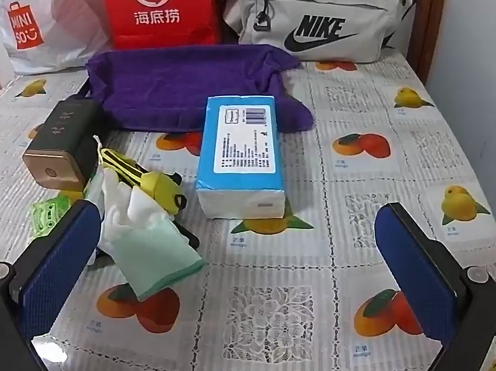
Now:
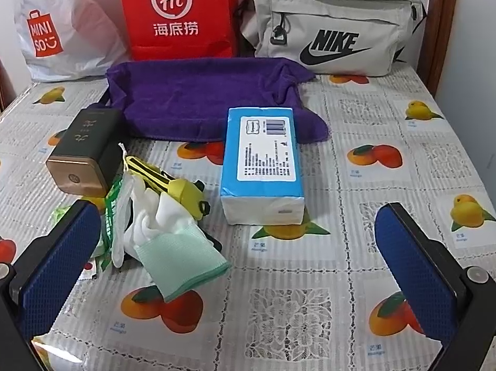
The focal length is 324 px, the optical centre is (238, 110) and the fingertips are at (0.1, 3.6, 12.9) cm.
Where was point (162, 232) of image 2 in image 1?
[133, 228]
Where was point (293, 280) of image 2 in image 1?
[273, 277]
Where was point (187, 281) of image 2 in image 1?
[161, 278]
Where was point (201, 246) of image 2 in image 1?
[175, 242]
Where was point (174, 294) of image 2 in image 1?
[148, 292]
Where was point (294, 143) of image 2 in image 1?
[275, 133]
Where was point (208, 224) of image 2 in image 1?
[185, 218]
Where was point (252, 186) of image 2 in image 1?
[229, 179]
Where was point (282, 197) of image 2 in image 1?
[261, 190]
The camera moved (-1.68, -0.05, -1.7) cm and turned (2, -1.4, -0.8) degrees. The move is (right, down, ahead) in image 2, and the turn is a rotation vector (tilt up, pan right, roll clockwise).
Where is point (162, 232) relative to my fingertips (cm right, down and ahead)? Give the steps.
Same point in image 1: (133, 228)
Lens distortion: too large to triangulate
Depth ≈ 27.8 cm
Right of the camera ≈ -7.0 cm
Down from the camera ≈ 11.2 cm
From the fingertips = (right, down, depth) - fingertips = (-7.0, 11.2, 27.8) - (0.1, 3.6, 12.9) = (-7.1, 7.6, 14.9) cm
Between the fingers? no
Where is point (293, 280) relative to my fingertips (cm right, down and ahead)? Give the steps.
Same point in image 1: (273, 277)
Lens distortion: too large to triangulate
Depth ≈ 29.5 cm
Right of the camera ≈ 5.6 cm
Down from the camera ≈ 17.3 cm
From the fingertips = (right, down, depth) - fingertips = (5.6, 17.3, 29.5) - (0.1, 3.6, 12.9) = (5.5, 13.7, 16.6) cm
Between the fingers? no
